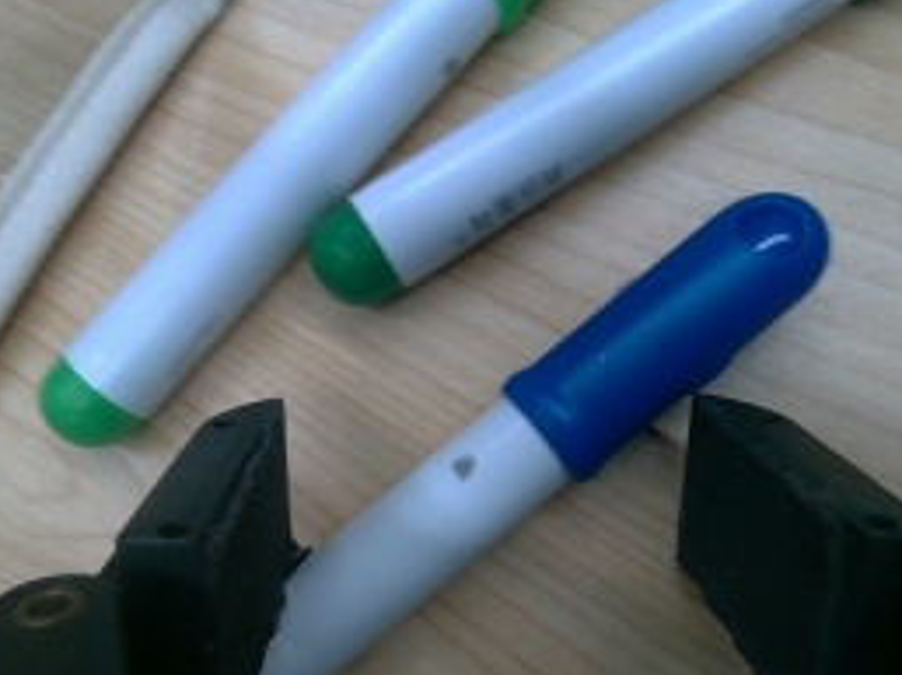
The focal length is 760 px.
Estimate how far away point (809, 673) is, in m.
0.067
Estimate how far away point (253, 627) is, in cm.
7.4
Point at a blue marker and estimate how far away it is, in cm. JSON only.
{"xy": [652, 347], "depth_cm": 9.9}
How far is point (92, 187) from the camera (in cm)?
12.6
